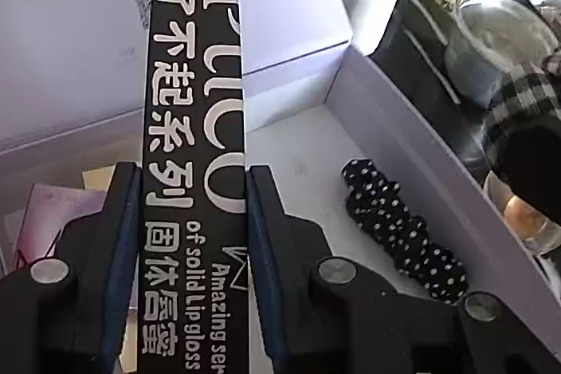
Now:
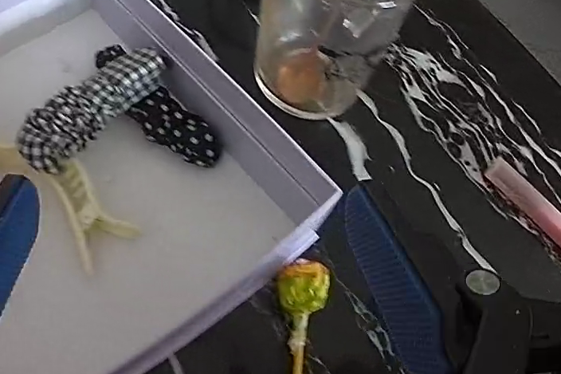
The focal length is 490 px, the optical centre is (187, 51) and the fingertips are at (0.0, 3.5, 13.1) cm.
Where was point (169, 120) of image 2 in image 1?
[428, 255]
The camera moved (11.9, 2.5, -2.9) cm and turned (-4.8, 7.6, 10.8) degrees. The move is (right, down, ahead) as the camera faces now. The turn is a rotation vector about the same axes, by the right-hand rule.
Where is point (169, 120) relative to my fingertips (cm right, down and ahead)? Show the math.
Same point in image 1: (428, 255)
Lens distortion: too large to triangulate
Depth ≈ 27.1 cm
Right of the camera = (x - centre x) · depth / focal length = (169 - 187) · 27.1 / 490 = -1.0 cm
Down from the camera = (y - centre y) · depth / focal length = (120 - 51) · 27.1 / 490 = 3.8 cm
Offset = (right, down, depth) - fingertips = (-1.0, 3.8, 27.1) - (0.0, 3.5, 13.1) = (-1.0, 0.3, 14.0) cm
Is that point where the fingertips would close? no
